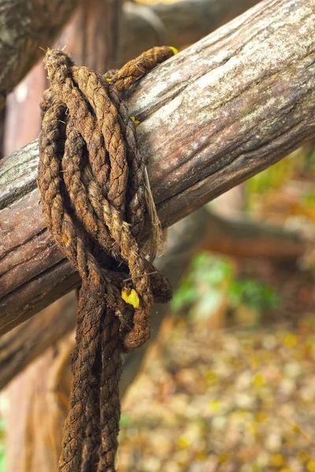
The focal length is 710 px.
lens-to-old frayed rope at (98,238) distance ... 572mm
